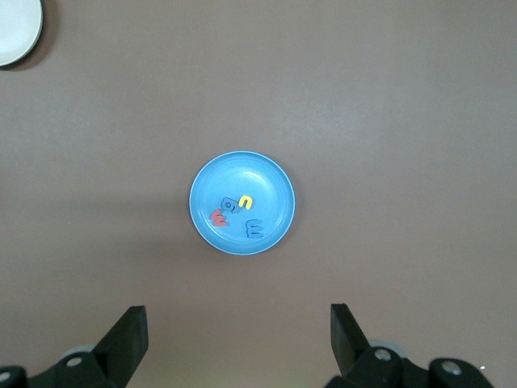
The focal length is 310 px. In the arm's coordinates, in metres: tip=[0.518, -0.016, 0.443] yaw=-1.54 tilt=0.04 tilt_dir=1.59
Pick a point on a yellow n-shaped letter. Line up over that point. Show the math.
Yellow n-shaped letter: at (246, 200)
Spot straight below the gripper: (261, 199)
Gap right in the picture ≈ -0.028 m
Gap up in the picture ≈ 0.000 m
Picture right, in the arm's axes = (cos(yaw), sin(yaw)) = (cos(-1.54), sin(-1.54)) = (0.031, -1.000)
Picture up, in the arm's axes = (-sin(yaw), cos(yaw)) = (1.000, 0.031)
Move = gap right * picture right + gap up * picture up = -0.028 * (0.031, -1.000) + 0.000 * (1.000, 0.031) = (-0.001, 0.028) m
Goal = tip + move = (0.518, -0.016) + (-0.001, 0.028) = (0.517, 0.012) m
Distance to move = sqrt((-0.001)^2 + 0.028^2) = 0.028 m
Lined up already (within 0.02 m)? 0.028 >= 0.02, so no
